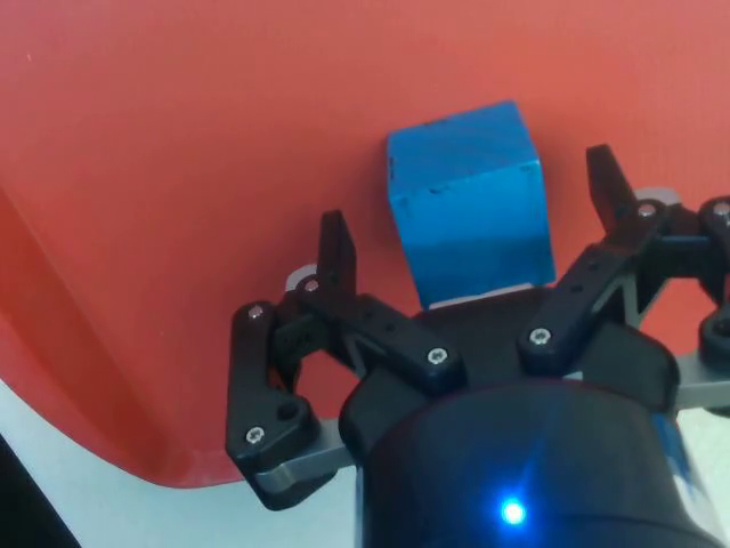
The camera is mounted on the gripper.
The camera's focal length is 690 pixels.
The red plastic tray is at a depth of 10.8 in.
